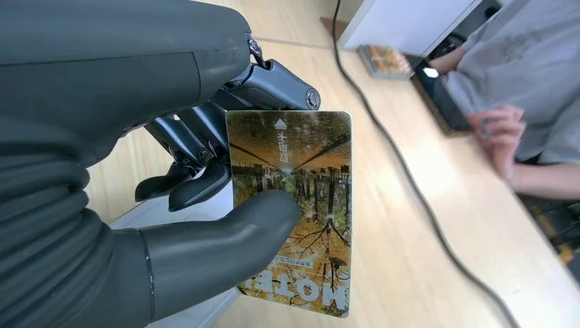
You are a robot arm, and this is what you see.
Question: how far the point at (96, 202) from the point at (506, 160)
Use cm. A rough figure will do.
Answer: 56 cm

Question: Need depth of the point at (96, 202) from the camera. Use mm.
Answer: 188 mm

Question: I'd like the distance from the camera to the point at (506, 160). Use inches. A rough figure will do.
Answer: 19 in

